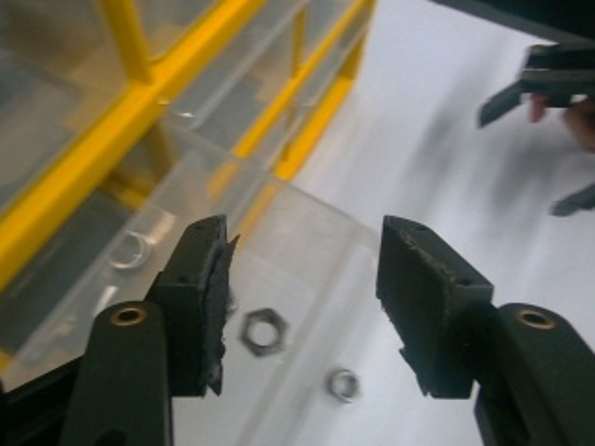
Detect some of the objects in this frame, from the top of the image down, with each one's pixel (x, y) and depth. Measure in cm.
1. clear plastic bin: [203, 95], 16.5 cm
2. clear plastic bin: [225, 118], 20.9 cm
3. metal hex nut: [270, 316], 31.9 cm
4. metal hex nut: [343, 385], 29.5 cm

